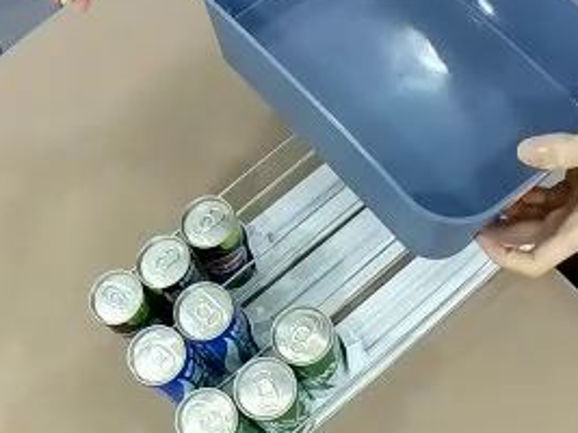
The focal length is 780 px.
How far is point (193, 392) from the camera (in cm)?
68.9
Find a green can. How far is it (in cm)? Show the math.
Pixel: (306, 338)
Edges: (289, 365), (332, 325)
Size in the image = √((332 − 289)² + (365 − 325)²) = 59 px
Actual size ≈ 4.7 cm
Distance = focal length × actual size / size in the image = 780 × 4.7 / 59 = 62.1 cm
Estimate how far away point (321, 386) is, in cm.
70.2
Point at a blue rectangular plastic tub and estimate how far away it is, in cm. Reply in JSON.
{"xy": [392, 29], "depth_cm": 61.2}
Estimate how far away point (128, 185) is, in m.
0.878
